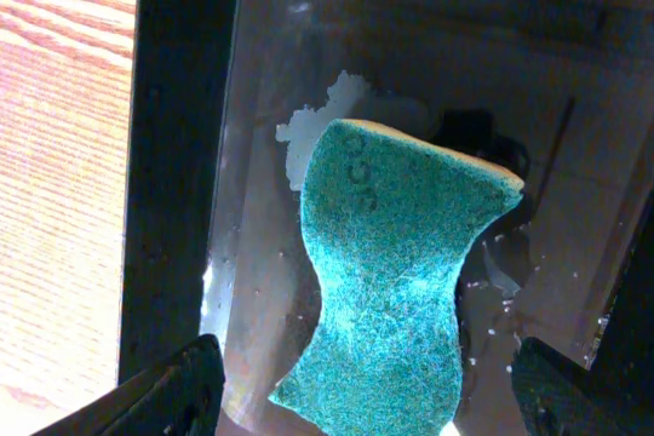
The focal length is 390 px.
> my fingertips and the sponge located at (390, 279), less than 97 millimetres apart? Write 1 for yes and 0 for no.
1
